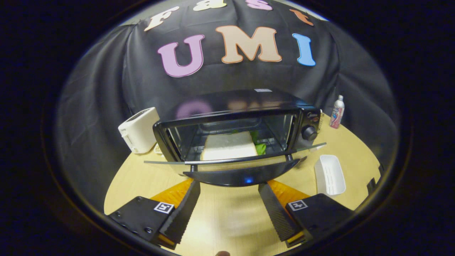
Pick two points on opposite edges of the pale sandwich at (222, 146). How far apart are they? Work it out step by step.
True size: about 10.6 cm
Edges: (203, 148), (254, 143)
Apparent size = sqrt((254 - 203)^2 + (148 - 143)^2) = 51 px
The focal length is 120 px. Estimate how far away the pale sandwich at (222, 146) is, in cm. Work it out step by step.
Depth = focal length * true size / apparent size = 120 * 10.6 / 51 = 24.9 cm
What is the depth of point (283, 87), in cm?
63.3
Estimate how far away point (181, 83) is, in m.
0.582
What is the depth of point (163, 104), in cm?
64.2
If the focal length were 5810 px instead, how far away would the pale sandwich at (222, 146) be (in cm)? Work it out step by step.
Depth = focal length * true size / apparent size = 5810 * 10.6 / 51 = 1207.6 cm
